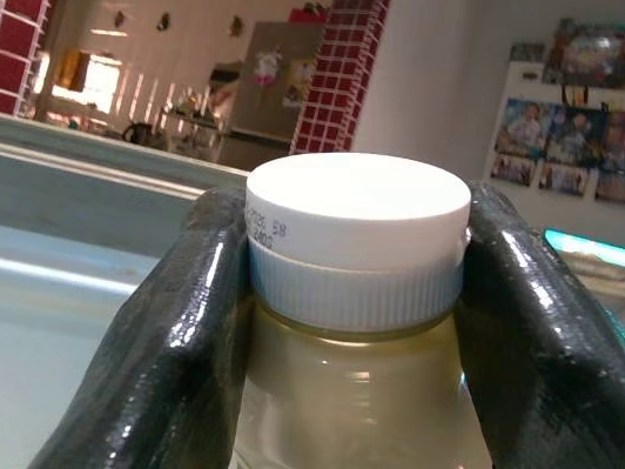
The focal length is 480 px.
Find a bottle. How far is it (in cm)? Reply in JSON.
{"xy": [355, 381], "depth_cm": 7.0}
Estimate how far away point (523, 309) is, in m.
0.062
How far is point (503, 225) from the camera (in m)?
0.073
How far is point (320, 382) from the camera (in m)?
0.071
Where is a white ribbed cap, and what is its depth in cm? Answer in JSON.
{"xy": [357, 234], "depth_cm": 6.4}
